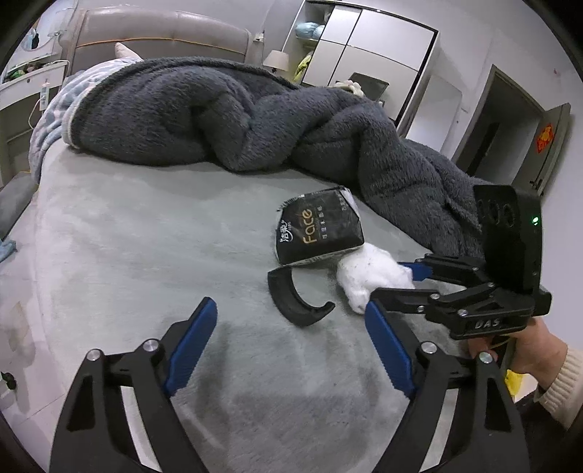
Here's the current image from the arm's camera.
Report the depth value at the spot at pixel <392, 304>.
Roughly 14.7 cm
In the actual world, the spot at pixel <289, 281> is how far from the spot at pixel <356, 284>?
Roughly 5.0 cm
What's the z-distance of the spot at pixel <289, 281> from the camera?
Roughly 16.6 cm
